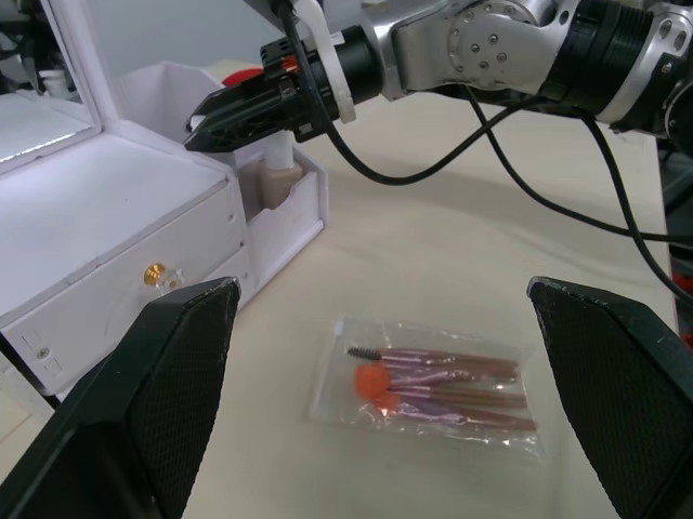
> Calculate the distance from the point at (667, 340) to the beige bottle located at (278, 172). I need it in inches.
around 13.4 inches
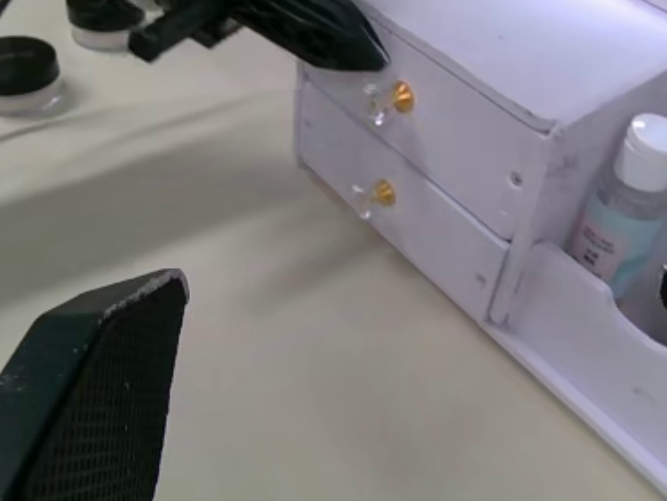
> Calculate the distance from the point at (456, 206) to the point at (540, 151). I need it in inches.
around 2.2 inches
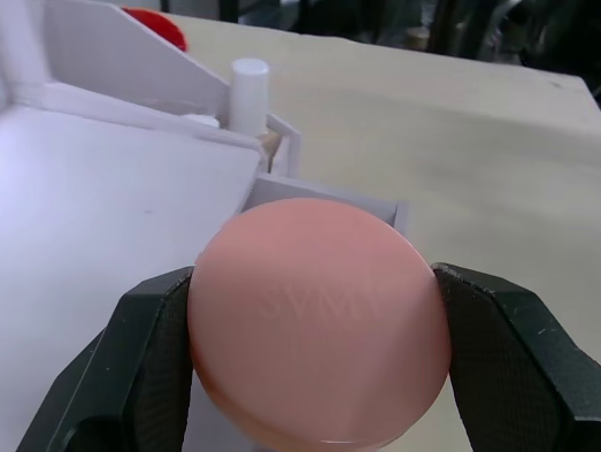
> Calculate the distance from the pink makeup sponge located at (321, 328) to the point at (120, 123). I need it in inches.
around 6.7 inches
